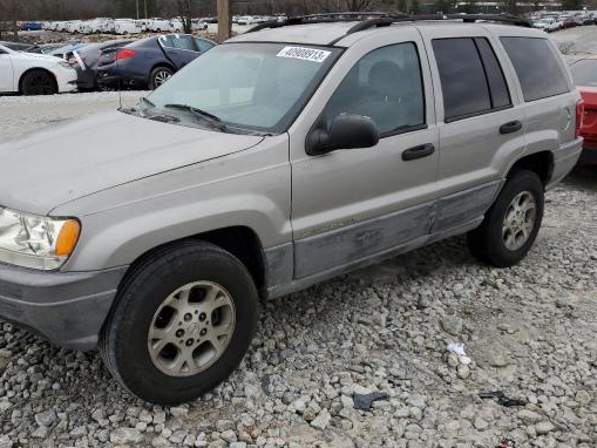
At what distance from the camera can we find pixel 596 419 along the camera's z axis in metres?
3.10

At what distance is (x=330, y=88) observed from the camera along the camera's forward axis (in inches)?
132

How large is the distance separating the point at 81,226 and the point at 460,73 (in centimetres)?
275

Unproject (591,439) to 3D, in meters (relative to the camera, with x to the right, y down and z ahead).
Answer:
(1.39, 1.02, 2.95)

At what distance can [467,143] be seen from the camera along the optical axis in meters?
4.10

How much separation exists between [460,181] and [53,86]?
12.2 meters

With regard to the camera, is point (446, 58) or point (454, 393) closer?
point (454, 393)

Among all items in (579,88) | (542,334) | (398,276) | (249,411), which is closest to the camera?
(249,411)

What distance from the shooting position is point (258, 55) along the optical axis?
3.88 meters

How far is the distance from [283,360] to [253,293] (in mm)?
612

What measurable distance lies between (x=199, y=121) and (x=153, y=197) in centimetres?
88

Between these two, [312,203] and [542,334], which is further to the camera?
[542,334]

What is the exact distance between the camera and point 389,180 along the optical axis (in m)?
3.66

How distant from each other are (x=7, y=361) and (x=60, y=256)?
1.20 metres

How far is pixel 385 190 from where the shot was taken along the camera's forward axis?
3.66 meters

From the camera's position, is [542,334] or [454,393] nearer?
[454,393]

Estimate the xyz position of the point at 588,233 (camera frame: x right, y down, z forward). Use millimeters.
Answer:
(2747, 93, 5860)

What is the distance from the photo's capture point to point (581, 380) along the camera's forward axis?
11.3ft

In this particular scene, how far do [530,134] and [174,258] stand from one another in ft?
10.1

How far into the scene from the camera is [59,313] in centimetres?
257

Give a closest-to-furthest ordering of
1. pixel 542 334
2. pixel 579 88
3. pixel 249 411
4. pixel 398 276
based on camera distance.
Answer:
pixel 249 411
pixel 542 334
pixel 398 276
pixel 579 88

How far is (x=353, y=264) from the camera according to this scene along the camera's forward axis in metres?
3.67

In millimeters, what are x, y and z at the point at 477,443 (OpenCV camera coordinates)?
(836, 1025, 2894)
